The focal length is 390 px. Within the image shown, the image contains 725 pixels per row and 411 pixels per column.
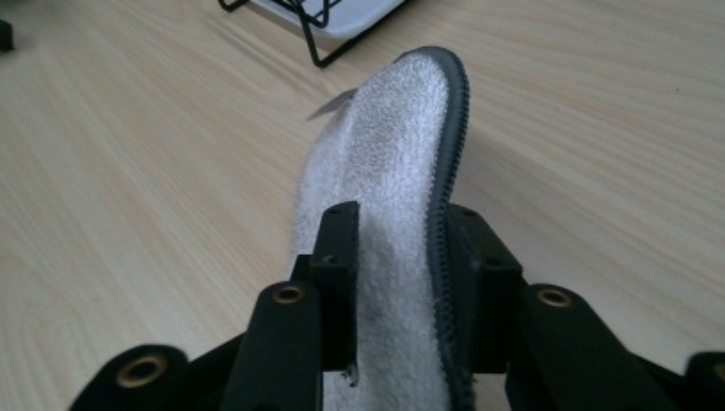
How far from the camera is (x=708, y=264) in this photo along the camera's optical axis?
0.147 m

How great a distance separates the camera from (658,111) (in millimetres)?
185

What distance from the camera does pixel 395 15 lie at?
0.251m

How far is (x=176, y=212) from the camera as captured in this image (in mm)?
196

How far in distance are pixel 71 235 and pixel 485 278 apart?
0.216 meters

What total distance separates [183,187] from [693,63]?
0.889 ft

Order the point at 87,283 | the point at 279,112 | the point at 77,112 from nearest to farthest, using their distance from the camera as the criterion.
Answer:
the point at 87,283, the point at 279,112, the point at 77,112

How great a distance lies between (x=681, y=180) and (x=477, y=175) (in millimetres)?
85

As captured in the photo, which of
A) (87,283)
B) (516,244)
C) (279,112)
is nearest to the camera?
(516,244)

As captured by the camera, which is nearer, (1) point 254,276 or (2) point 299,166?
(1) point 254,276

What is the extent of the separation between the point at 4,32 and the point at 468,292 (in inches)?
14.93

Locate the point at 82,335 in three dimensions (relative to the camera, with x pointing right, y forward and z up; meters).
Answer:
(-0.124, 0.170, -0.058)

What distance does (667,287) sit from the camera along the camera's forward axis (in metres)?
0.145

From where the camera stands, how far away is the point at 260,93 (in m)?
0.232

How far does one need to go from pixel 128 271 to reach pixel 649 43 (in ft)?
0.959

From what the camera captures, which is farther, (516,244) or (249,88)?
(249,88)

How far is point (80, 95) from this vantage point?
10.15 inches

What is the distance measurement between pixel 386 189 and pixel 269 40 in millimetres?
195

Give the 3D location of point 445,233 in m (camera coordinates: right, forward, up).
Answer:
(0.019, 0.091, -0.007)

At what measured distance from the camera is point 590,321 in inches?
2.45

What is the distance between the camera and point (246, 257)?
0.177 m

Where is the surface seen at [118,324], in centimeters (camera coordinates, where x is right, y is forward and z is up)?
(-10.8, 17.0, -5.3)

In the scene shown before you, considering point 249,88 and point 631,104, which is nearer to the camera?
point 631,104
